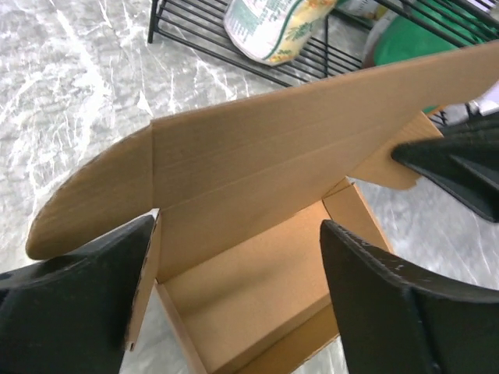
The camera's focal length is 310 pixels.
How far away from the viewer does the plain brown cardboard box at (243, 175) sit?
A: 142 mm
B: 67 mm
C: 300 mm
A: 142 mm
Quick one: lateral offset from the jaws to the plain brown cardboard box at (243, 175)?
right by 3 mm
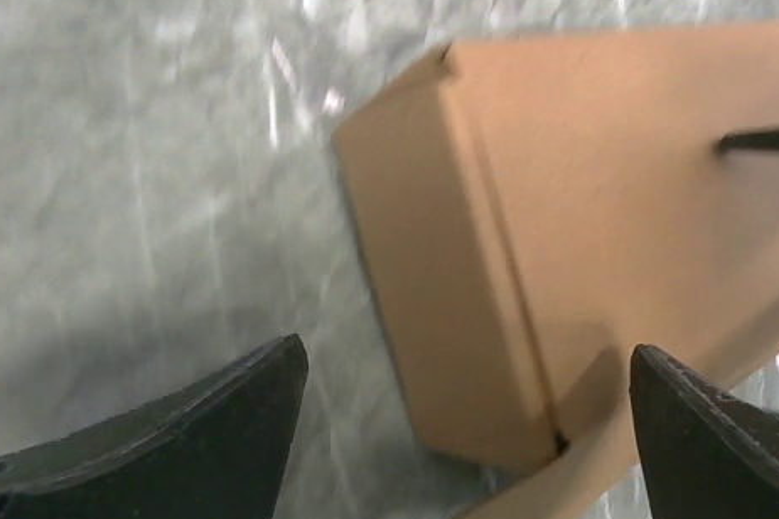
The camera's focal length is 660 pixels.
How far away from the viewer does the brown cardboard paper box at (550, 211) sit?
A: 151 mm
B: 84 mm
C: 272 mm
A: 151 mm
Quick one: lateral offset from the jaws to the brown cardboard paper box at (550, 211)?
right by 19 mm
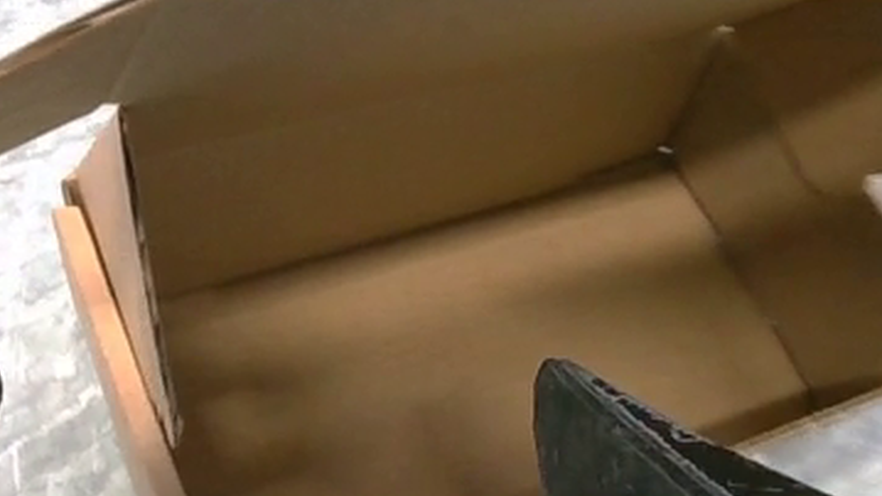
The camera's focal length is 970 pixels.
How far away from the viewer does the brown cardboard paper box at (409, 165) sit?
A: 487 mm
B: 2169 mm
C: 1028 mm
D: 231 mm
D: 231 mm
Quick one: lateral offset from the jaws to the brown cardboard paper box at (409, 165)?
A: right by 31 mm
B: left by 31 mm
A: right by 31 mm
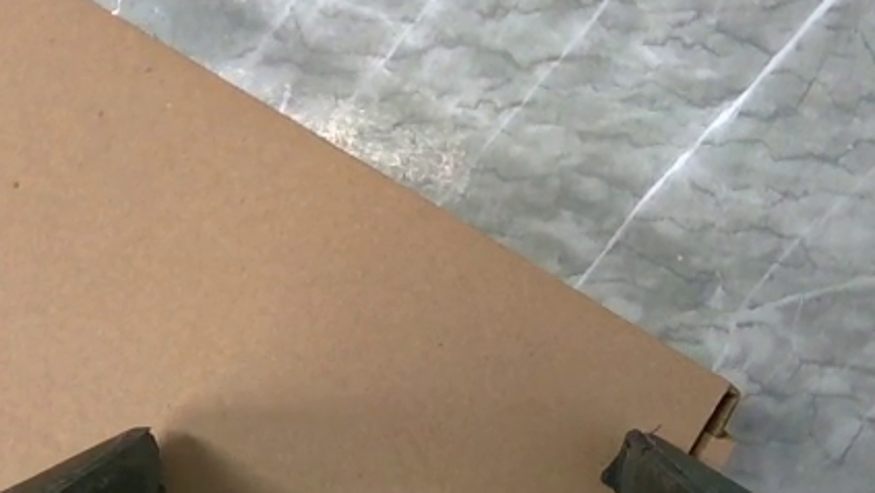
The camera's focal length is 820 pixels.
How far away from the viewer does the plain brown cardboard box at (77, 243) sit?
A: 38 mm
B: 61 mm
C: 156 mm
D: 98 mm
C: 156 mm
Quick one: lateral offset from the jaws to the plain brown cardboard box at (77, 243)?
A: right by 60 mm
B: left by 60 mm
B: left by 60 mm
